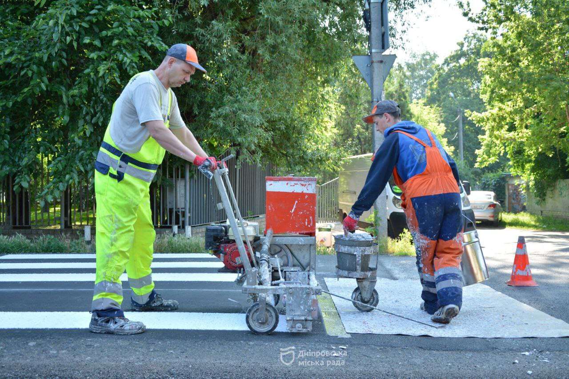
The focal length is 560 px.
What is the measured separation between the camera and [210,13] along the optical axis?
11.0 m

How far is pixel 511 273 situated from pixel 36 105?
26.4 feet

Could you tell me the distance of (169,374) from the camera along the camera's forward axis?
334 centimetres

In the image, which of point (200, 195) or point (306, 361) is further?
point (200, 195)

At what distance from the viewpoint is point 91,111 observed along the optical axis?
909 cm

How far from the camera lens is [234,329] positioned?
435cm

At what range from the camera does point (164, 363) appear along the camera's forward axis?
3.51 meters

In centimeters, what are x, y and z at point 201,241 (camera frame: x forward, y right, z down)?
(943, -140, 87)

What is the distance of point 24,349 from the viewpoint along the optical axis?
3740 mm

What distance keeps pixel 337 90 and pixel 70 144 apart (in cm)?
1219

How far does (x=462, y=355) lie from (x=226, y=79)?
804cm

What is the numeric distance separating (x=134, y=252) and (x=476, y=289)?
3.66 meters

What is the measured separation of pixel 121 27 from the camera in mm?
8656

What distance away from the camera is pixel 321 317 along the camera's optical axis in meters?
4.76

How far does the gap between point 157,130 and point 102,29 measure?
5599mm

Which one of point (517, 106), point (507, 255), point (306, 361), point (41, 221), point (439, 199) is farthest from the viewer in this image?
point (517, 106)

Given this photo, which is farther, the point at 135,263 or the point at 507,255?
the point at 507,255

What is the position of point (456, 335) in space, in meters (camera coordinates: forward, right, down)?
(4.26, 1.30, 1.11)

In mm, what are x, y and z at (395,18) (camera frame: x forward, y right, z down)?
(13852, 2738, -4215)

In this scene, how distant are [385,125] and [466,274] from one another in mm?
1572

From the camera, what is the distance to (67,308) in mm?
4996

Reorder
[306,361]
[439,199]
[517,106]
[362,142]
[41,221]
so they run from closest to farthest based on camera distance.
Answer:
[306,361], [439,199], [41,221], [517,106], [362,142]

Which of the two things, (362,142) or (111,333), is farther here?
(362,142)
